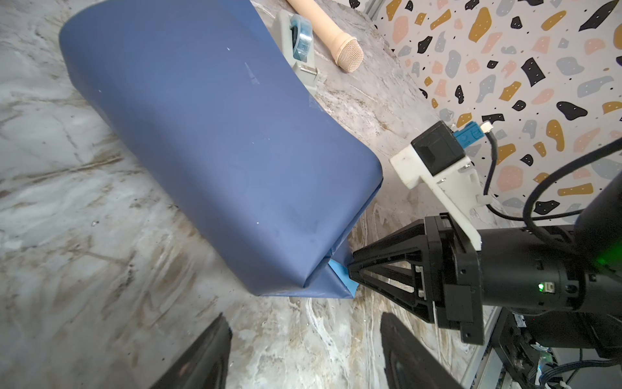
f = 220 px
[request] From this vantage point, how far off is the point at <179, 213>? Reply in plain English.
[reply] 18.1 centimeters.
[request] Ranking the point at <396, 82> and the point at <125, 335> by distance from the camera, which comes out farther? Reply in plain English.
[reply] the point at <396, 82>
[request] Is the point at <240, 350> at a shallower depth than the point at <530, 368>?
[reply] yes
